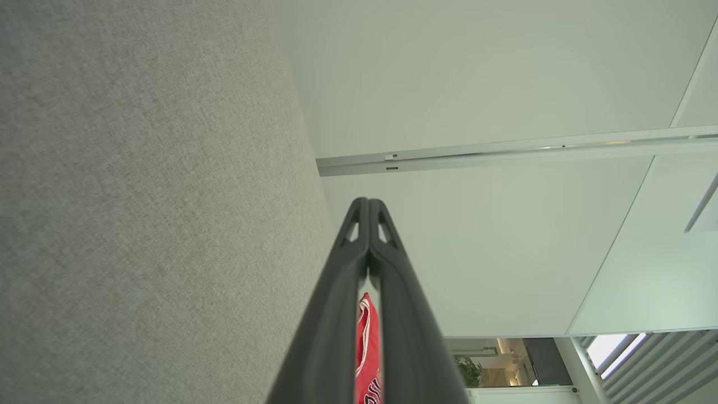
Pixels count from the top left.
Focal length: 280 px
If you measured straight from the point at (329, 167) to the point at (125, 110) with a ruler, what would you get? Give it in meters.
0.667 meters or so.
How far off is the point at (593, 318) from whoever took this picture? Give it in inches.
Around 41.7 inches.
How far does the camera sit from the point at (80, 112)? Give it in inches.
About 4.6 inches from the camera.
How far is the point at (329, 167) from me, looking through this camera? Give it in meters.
About 0.802 meters from the camera.
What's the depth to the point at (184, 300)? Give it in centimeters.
About 17.0 centimeters from the camera.
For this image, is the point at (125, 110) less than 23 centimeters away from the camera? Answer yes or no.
Yes.
